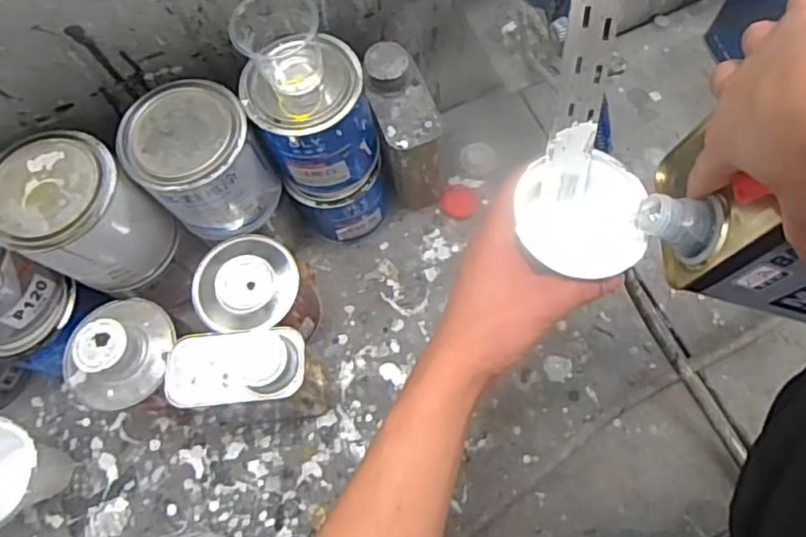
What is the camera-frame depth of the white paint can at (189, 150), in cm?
60.3
